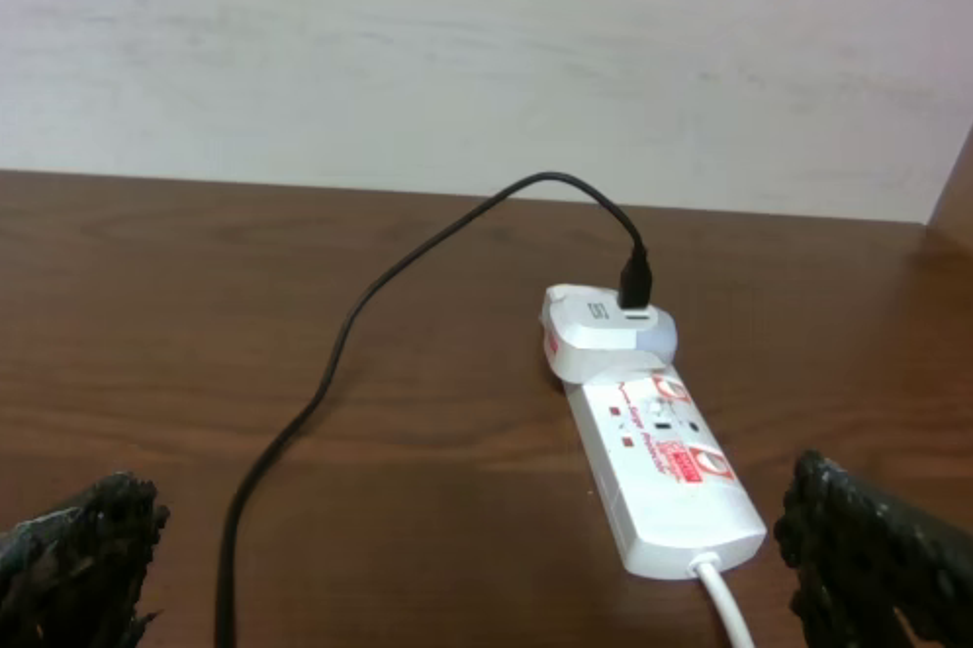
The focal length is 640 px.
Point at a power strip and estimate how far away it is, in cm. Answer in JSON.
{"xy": [684, 519], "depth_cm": 27.2}
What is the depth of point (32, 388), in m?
0.346
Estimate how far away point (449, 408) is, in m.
0.359
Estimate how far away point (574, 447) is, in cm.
33.9
